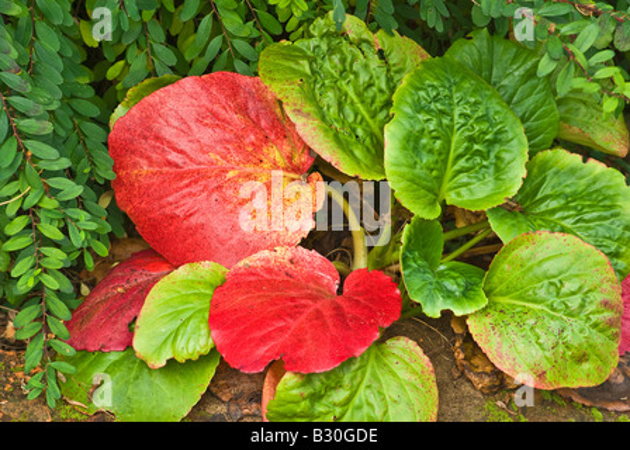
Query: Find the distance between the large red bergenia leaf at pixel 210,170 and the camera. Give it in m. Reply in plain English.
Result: 0.819 m or so.
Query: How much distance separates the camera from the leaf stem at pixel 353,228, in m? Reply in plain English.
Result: About 0.850 m from the camera.
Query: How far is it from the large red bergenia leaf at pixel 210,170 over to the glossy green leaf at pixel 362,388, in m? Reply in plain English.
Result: I get 0.229 m.
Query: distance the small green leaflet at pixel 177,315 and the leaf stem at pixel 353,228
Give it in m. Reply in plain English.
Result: 0.180 m or so.
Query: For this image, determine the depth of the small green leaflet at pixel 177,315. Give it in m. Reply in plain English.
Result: Close to 0.767 m.
